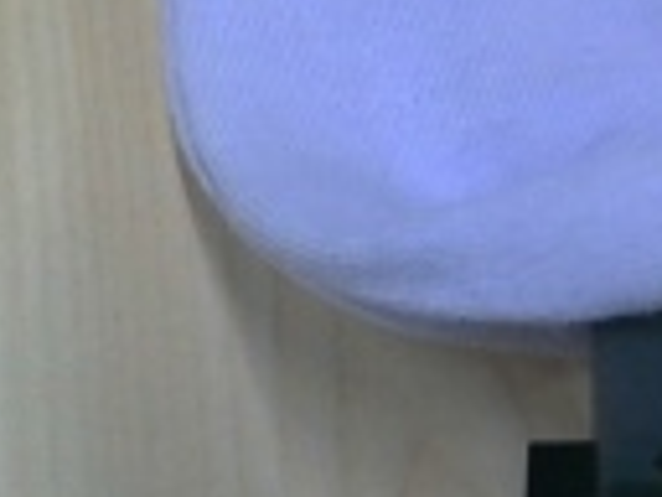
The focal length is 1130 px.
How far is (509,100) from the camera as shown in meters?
0.111

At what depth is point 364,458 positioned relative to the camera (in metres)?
0.118

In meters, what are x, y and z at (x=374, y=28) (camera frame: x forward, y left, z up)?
(0.124, -0.005, 0.024)

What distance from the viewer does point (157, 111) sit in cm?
14.9

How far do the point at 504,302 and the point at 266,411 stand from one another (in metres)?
0.039

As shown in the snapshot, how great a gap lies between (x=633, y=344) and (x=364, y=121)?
38mm

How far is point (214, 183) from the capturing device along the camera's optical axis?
0.422 feet

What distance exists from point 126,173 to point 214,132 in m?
0.018

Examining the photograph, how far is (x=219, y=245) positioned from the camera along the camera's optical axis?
13.6 centimetres

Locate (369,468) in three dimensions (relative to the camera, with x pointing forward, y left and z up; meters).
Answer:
(0.117, -0.004, -0.023)

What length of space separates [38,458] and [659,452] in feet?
0.252

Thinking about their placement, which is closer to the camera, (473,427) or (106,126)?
(473,427)

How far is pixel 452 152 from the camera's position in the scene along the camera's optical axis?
107 mm

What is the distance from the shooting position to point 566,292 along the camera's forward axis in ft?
0.302

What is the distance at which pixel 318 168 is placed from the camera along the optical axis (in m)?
0.113

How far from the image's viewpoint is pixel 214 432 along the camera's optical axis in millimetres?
125

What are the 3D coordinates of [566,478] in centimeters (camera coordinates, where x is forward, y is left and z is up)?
(8.0, -1.7, -1.7)
